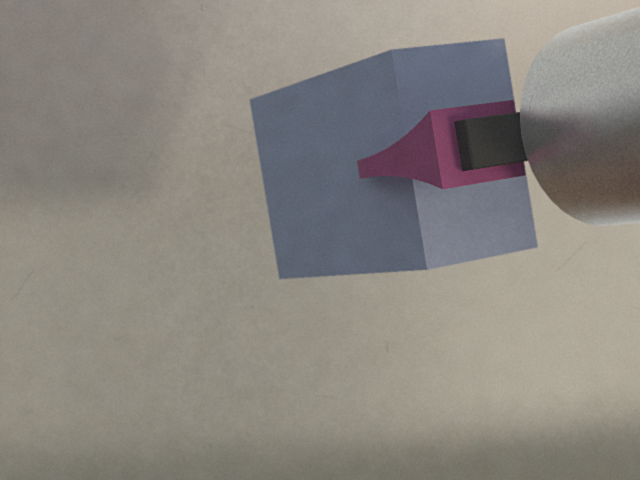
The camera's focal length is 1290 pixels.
### If you measured straight from the block at (378, 209) to point (563, 48) with a ruler, what would you get (cm)?
Estimated: 11.2cm.

### Guess how far the block at (378, 209) is from the lens. [cm]
The block at (378, 209) sits about 46.7cm away.

### What depth does the camera see point (563, 48) at (cm)?
Looks like 37.8cm.

